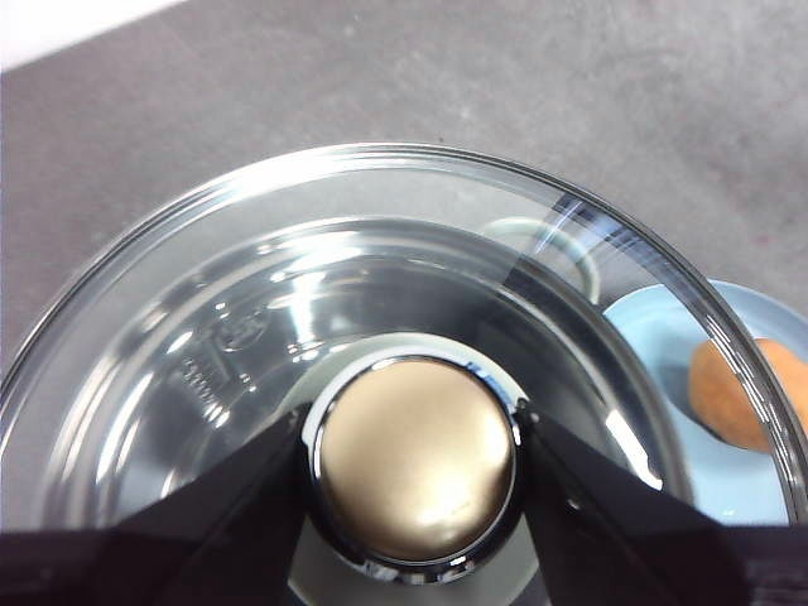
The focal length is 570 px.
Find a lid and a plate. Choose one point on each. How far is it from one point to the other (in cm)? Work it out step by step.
Lid: pixel (147, 379), depth: about 17.2 cm
Plate: pixel (736, 485), depth: about 36.4 cm
Gap in the image plane: about 29.8 cm
Depth gap = 36.4 - 17.2 = 19.2 cm
Total distance = sqrt(gap in the image plane^2 + depth gap^2) = sqrt(29.8^2 + 19.2^2) = 35.4 cm
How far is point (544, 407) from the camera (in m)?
0.185
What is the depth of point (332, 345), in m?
0.192
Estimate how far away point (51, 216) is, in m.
0.428
